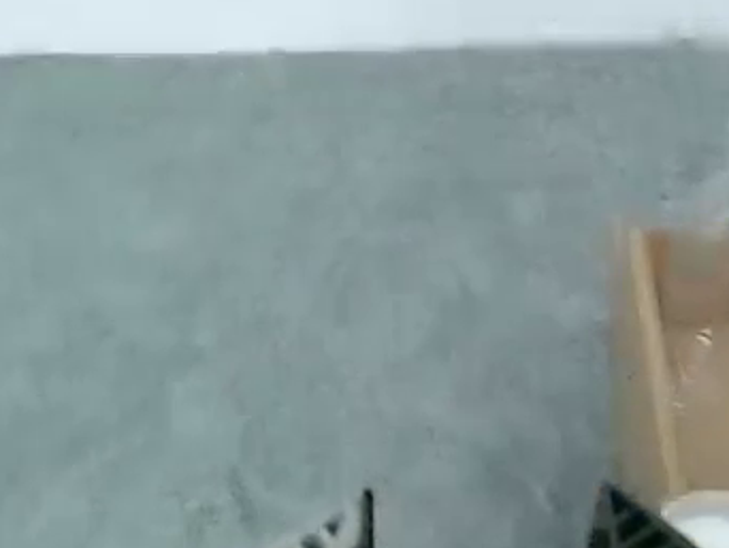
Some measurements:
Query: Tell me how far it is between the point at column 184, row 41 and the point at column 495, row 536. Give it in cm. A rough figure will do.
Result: Roughly 33 cm
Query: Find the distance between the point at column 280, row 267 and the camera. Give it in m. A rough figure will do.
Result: Roughly 0.40 m
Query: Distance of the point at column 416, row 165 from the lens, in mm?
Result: Roughly 432 mm
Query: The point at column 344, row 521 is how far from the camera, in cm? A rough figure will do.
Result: Roughly 12 cm
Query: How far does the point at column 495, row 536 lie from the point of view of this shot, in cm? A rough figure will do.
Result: Roughly 31 cm
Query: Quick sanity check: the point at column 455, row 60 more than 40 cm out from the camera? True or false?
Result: True
